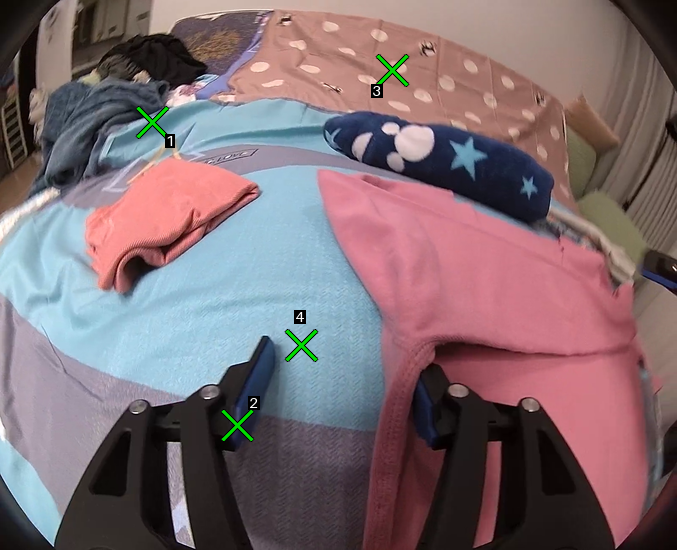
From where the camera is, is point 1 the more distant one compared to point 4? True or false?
true
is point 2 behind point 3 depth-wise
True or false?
false
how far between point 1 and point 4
64.1cm
